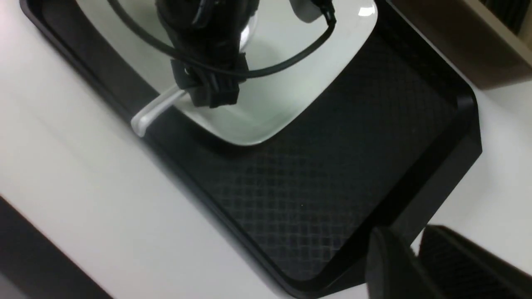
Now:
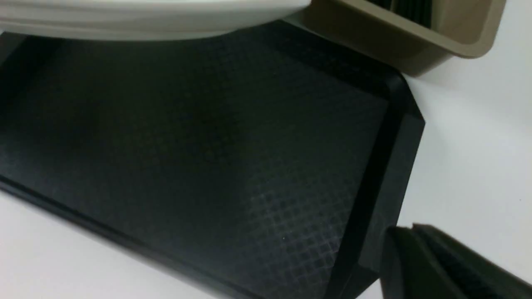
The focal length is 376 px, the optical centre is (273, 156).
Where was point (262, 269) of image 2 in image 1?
[271, 225]
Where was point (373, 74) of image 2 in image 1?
[448, 85]
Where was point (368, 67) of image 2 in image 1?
[446, 76]
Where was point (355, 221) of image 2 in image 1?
[375, 217]
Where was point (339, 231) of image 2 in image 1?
[356, 220]
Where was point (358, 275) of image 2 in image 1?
[362, 267]
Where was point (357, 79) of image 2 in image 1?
[430, 82]
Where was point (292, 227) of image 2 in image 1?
[314, 198]
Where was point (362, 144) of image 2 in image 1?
[410, 147]
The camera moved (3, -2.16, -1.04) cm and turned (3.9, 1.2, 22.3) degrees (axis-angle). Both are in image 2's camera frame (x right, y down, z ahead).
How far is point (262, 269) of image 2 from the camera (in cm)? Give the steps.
Match in image 1: (271, 225)
Lens distortion: small
Without the rotation = (271, 225) rotated by (-3.9, -1.2, -22.3) degrees = (295, 248)
Shift in x = 295 - 262 = 33 px
Pixels from centre = 295 - 273 = 22 px
Depth = (focal length · move right - pixels from centre · move ahead) / shift = (376 · 3 - 22 · (-1.04)) / 33 = (1128 - (-22.88)) / 33 = 1150.88 / 33 = 34.9 cm
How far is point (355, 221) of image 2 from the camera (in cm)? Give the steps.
Match in image 1: (375, 217)
Lens distortion: small
Without the rotation = (375, 217) rotated by (-3.9, -1.2, -22.3) degrees = (388, 200)
Shift in x = 388 - 355 = 33 px
Pixels from centre = 388 - 273 = 115 px
Depth = (focal length · move right - pixels from centre · move ahead) / shift = (376 · 3 - 115 · (-1.04)) / 33 = (1128 - (-119.6)) / 33 = 1247.6 / 33 = 37.8 cm
